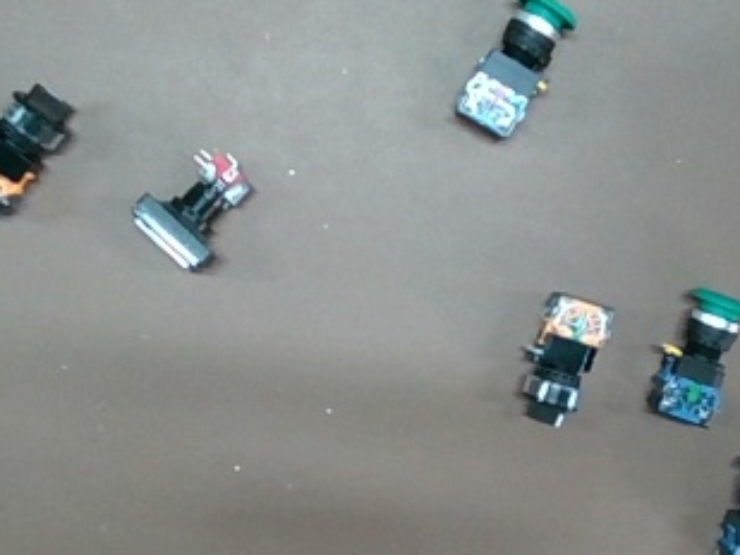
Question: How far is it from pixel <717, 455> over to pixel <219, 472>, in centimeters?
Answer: 30.7

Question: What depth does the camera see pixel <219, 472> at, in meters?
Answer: 0.561

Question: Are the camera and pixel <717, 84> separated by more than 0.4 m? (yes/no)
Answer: Yes

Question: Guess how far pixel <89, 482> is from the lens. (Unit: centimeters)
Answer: 56.2

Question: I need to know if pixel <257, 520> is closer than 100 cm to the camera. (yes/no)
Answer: Yes

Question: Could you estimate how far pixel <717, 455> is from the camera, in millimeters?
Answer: 560

